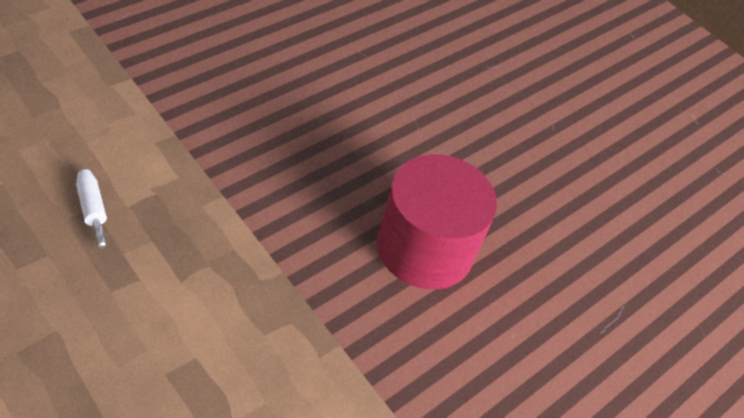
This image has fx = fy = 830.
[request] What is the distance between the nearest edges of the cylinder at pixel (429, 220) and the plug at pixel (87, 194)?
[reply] 144 millimeters.
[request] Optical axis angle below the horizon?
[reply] 51°.
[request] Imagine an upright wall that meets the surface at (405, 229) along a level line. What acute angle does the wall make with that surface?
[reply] 0°.
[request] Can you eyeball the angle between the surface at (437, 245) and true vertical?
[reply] 0°.
